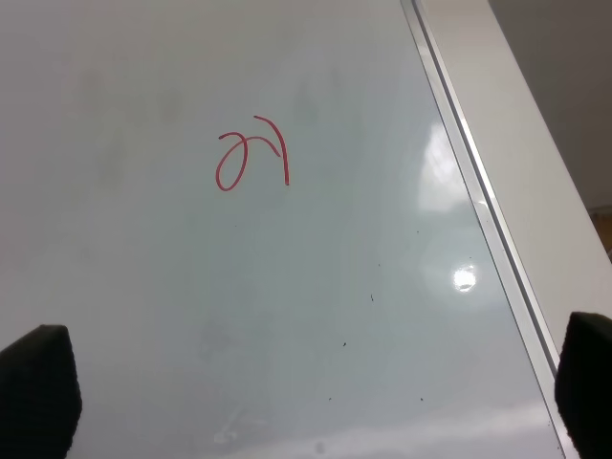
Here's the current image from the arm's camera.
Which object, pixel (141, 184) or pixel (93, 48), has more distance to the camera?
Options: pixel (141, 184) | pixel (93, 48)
pixel (93, 48)

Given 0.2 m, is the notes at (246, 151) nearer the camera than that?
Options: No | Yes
No

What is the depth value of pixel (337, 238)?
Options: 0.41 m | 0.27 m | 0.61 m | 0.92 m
0.41 m

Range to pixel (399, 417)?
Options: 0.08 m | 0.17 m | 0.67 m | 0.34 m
0.34 m

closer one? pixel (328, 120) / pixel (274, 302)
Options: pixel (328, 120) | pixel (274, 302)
pixel (274, 302)

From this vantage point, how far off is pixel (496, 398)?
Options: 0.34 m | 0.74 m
0.34 m

